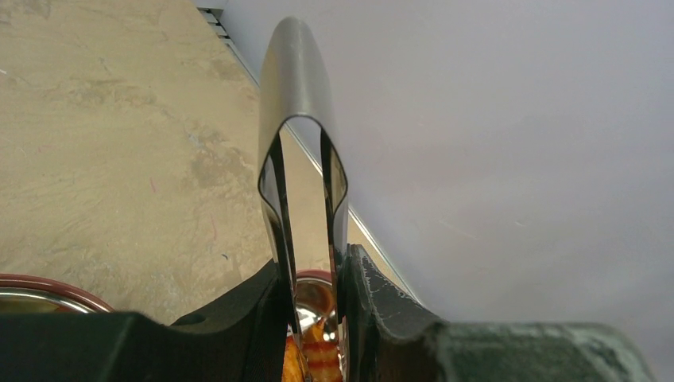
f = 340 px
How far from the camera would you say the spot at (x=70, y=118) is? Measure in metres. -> ~0.329 m
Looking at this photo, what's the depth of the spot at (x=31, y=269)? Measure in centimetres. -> ~25.1 cm
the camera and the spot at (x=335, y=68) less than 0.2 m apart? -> No
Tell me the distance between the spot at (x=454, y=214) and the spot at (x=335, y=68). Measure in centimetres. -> ~28.7 cm
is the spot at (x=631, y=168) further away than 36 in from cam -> No
